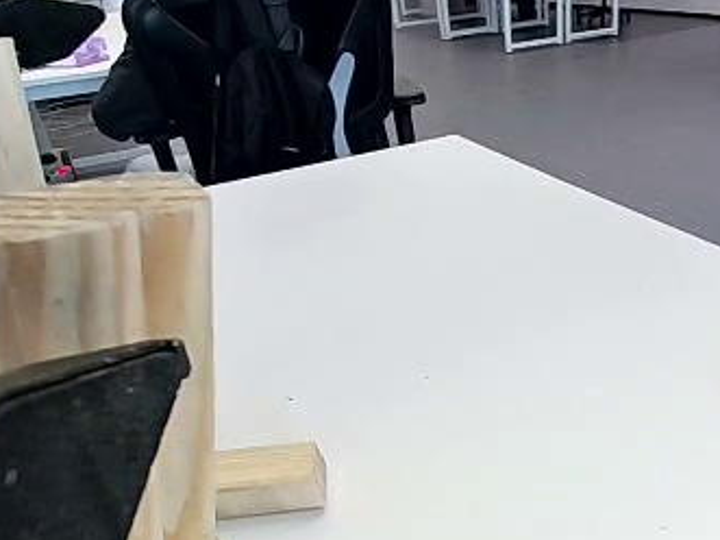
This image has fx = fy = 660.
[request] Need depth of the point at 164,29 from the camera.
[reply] Its depth is about 127.4 cm.
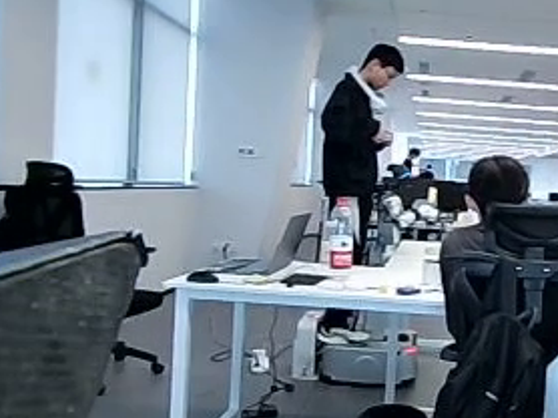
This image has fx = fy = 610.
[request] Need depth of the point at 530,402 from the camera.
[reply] Its depth is about 118.7 cm.
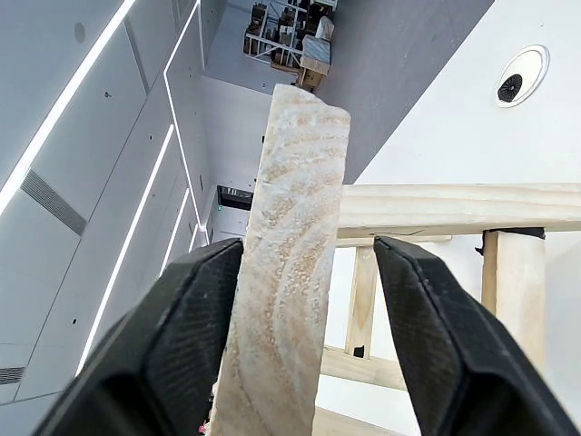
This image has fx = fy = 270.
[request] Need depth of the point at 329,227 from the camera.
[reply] Its depth is about 8.8 cm.
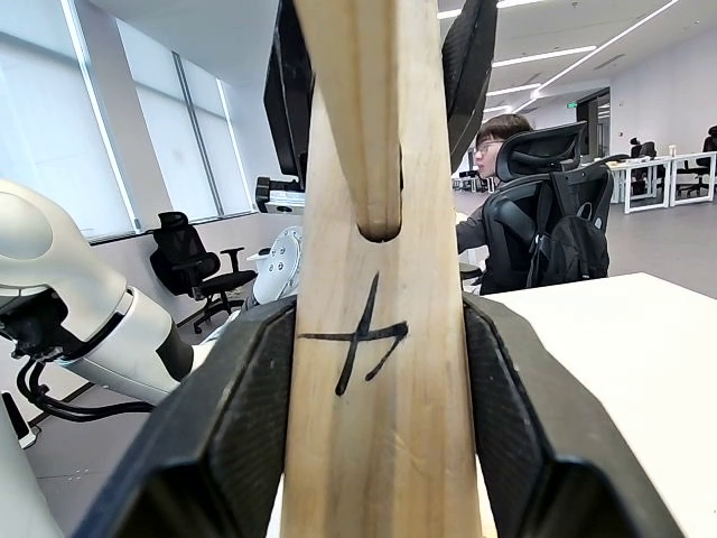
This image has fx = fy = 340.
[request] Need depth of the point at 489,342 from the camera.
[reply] Its depth is about 7.2 cm.
